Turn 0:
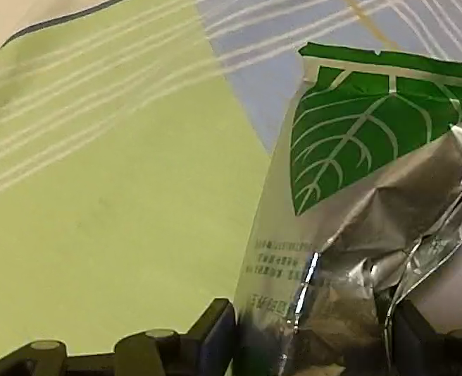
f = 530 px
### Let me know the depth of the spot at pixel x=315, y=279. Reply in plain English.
Approximately 13.2 centimeters.

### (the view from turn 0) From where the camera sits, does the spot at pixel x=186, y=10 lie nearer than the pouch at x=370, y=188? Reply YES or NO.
NO

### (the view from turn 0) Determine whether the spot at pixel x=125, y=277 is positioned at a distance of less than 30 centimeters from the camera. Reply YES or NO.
YES

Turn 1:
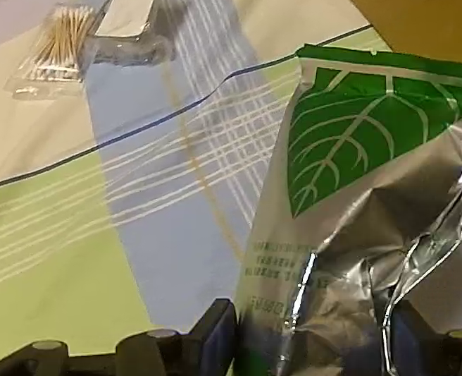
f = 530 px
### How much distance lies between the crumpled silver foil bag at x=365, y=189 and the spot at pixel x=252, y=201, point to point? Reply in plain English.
That's roughly 22.7 centimeters.

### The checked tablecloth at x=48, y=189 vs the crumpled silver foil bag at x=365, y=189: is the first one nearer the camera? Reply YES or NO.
NO

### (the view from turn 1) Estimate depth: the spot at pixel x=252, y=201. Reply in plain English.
36.4 centimeters from the camera.

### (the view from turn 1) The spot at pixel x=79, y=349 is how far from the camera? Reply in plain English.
Maybe 33.1 centimeters.

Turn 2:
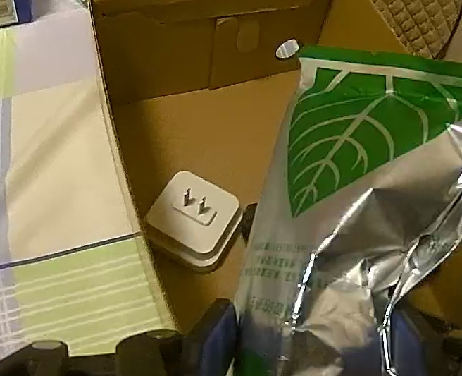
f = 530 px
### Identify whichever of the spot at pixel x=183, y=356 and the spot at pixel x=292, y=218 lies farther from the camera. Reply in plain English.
It would be the spot at pixel x=292, y=218.

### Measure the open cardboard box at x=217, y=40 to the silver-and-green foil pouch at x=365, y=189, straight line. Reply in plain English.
My estimate is 32.7 centimeters.

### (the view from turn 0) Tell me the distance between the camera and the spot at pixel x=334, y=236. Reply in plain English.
I'd estimate 13.5 centimeters.

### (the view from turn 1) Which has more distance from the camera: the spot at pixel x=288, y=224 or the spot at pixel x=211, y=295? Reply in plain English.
That would be the spot at pixel x=211, y=295.

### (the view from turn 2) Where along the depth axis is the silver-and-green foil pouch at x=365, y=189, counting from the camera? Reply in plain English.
It's roughly 13.7 centimeters from the lens.

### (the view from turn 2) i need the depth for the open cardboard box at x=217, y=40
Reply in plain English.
43.5 centimeters from the camera.

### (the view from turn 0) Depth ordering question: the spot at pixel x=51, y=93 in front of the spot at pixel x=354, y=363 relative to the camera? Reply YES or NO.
NO

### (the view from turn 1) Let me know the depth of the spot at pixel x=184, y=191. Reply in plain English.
Close to 37.6 centimeters.

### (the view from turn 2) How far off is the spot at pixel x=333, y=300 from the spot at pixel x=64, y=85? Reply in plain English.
I'd say 41.3 centimeters.

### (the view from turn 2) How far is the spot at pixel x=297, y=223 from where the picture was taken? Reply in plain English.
14.1 centimeters from the camera.

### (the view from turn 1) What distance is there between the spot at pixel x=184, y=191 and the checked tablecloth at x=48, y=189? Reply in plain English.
approx 11.2 centimeters

